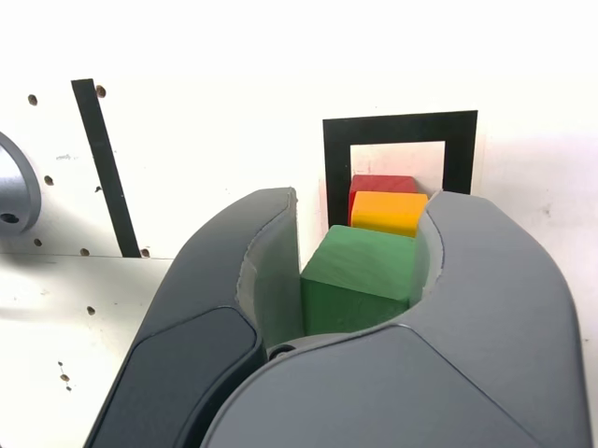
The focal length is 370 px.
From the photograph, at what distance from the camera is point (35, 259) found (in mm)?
353

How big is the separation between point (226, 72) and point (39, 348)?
373 mm

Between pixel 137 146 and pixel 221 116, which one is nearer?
pixel 221 116

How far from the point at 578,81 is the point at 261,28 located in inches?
7.61

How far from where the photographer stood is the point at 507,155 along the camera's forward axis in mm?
231

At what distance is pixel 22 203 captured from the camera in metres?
0.31

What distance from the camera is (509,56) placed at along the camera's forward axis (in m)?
0.21

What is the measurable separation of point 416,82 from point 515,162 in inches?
3.23

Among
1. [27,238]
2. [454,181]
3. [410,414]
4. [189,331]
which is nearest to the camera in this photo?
[410,414]

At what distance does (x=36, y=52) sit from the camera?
273mm

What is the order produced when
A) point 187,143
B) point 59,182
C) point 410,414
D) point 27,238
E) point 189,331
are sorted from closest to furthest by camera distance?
point 410,414
point 189,331
point 187,143
point 59,182
point 27,238

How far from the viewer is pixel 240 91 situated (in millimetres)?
252

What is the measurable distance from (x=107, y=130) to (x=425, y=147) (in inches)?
9.40

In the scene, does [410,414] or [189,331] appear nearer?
[410,414]

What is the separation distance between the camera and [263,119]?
25.5cm

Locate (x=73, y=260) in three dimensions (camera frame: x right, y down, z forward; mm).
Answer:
(-211, 34, 343)

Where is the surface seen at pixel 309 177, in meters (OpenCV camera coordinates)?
(0.010, -0.034, 0.264)

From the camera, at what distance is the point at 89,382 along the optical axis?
40.6 cm

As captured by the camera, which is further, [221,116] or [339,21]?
[221,116]

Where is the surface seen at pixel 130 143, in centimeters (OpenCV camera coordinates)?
(-13.0, -6.4, 28.4)

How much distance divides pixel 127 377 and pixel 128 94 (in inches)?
10.17

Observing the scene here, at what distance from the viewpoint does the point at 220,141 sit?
10.57 inches

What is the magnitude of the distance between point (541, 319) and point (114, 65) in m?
0.30
